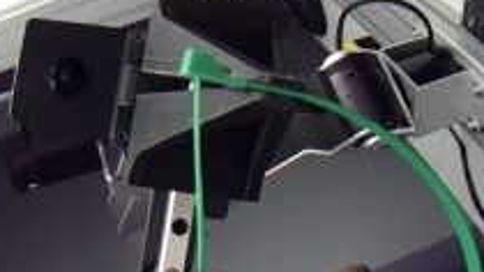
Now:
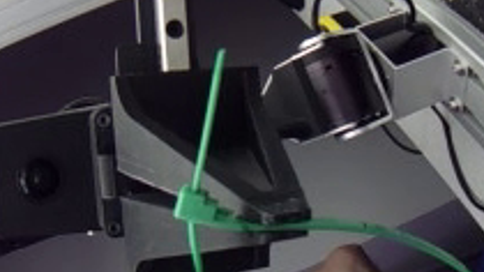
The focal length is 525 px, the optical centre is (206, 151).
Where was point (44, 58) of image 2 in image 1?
hidden
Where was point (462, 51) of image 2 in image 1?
[480, 74]
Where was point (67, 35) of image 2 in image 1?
hidden
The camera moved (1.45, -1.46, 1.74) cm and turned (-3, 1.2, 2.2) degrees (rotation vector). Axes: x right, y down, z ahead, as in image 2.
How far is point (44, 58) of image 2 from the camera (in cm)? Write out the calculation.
Same point in image 1: hidden, so can't triangulate
Depth by eye ≈ 196.4 cm
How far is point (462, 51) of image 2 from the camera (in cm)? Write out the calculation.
Same point in image 1: (480, 74)
Lens distortion: too large to triangulate
Depth by eye ≈ 37.4 cm
